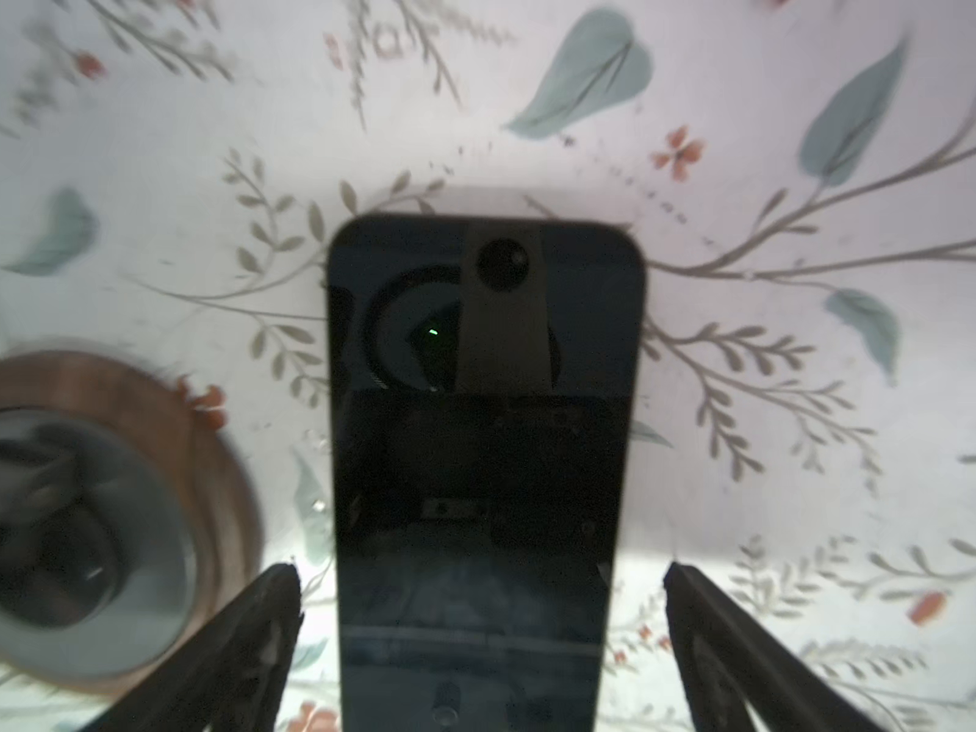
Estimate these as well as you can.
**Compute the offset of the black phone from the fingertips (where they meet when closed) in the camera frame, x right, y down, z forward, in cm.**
(0.1, -3.0, 0.4)

